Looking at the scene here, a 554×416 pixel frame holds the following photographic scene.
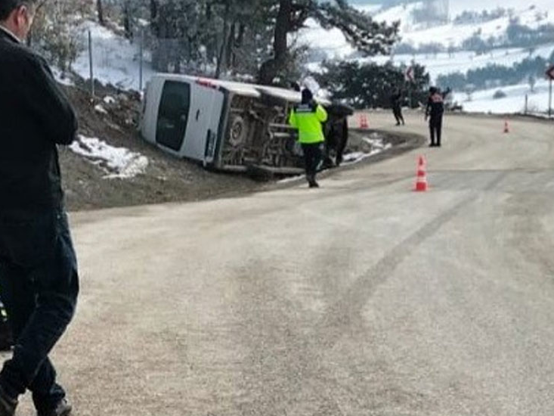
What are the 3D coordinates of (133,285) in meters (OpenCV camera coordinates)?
(-1.17, 0.63, 8.23)

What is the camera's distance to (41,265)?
4301 mm

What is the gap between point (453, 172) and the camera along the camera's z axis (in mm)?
24349

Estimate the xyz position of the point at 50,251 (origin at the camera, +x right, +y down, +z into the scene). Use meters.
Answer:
(-0.96, 0.18, 4.28)

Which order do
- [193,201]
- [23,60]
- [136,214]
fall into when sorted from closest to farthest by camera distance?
[23,60] < [136,214] < [193,201]

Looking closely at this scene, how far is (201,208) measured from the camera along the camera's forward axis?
53.6 ft

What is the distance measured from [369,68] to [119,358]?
2366 inches

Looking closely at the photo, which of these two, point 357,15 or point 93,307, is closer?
point 93,307

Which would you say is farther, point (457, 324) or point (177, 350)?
point (457, 324)

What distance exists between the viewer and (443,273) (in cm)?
948

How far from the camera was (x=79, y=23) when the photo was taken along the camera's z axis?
30556 millimetres

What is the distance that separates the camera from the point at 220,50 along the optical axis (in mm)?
36800

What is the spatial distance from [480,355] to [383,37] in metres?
34.5

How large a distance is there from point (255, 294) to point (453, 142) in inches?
1091

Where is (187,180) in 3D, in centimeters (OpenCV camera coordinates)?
(-203, -63, 2301)

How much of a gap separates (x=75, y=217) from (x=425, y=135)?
26028 mm

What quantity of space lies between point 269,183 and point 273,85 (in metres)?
13.3

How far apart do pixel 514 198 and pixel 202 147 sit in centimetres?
864

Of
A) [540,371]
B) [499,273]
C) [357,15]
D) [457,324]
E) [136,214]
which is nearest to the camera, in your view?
[540,371]

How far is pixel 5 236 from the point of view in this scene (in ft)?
13.9

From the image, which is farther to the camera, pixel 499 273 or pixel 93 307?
pixel 499 273

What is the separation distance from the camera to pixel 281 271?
30.2ft

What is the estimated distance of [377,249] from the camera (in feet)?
35.5
